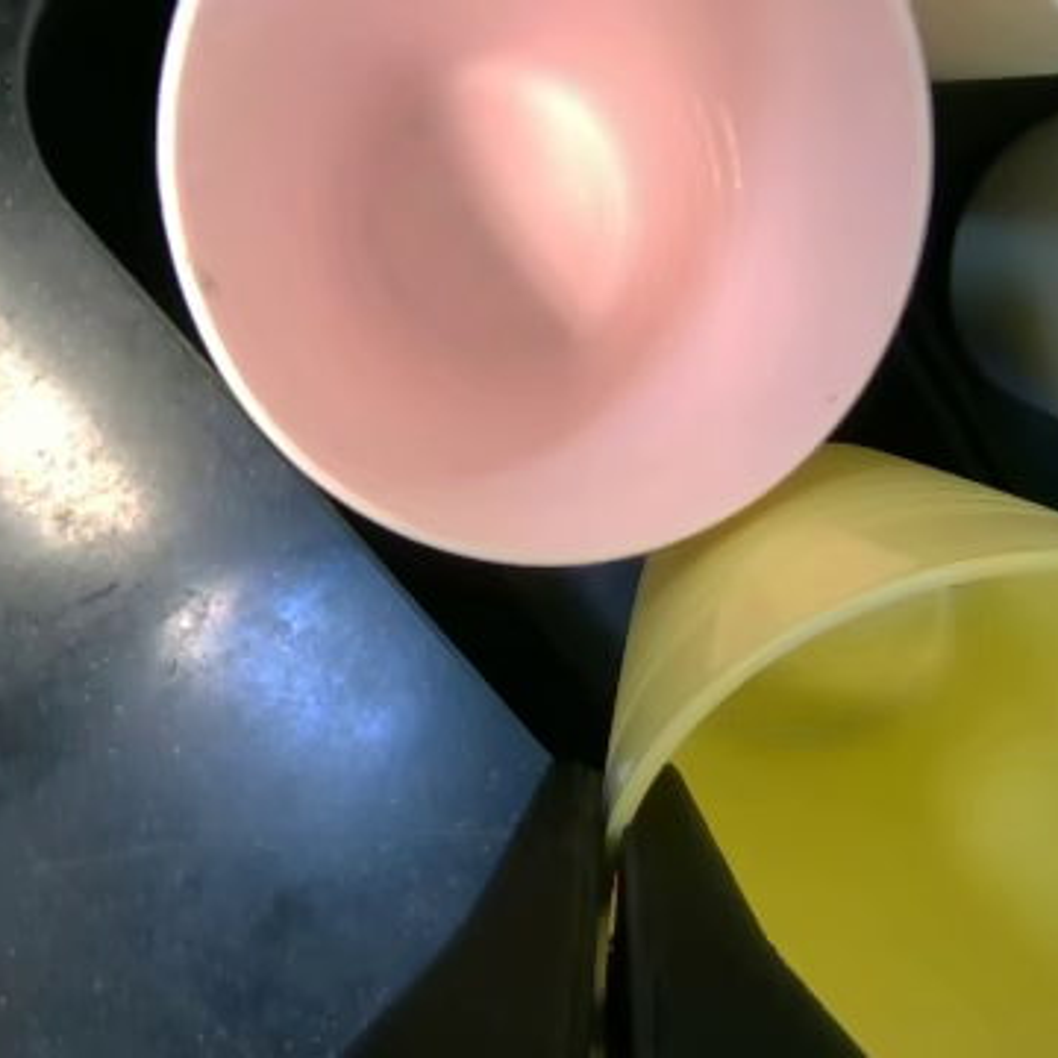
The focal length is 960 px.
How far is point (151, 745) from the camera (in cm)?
18.9
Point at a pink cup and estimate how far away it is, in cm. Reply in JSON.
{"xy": [551, 210], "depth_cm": 15.7}
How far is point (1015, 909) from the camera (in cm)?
12.6
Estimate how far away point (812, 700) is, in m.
0.16
